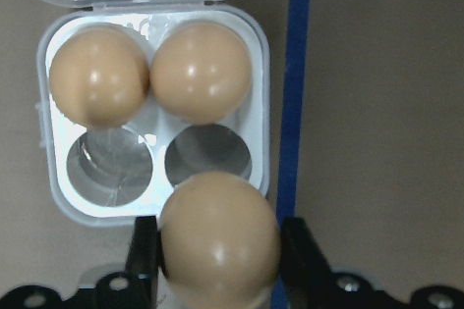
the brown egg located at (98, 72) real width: 3.9cm.
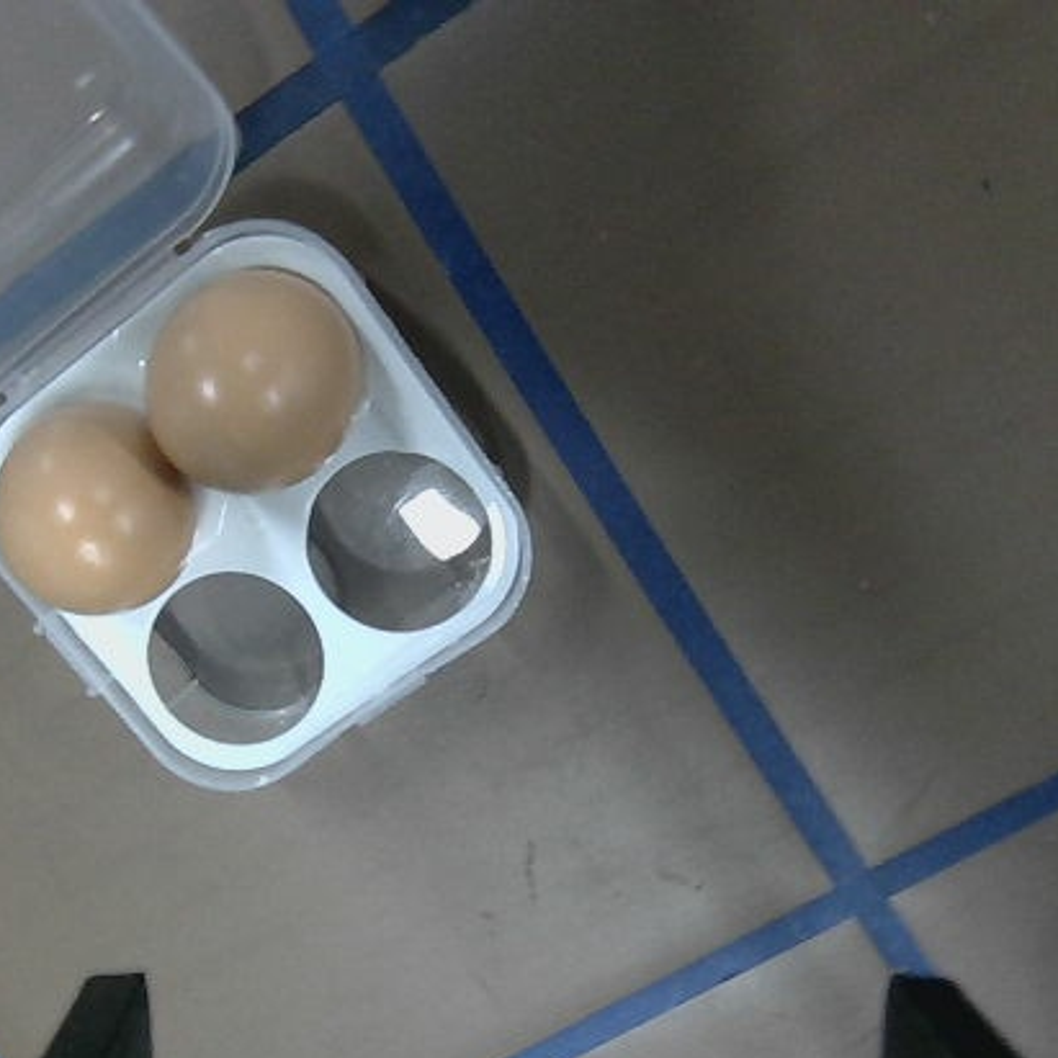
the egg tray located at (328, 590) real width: 10.1cm.
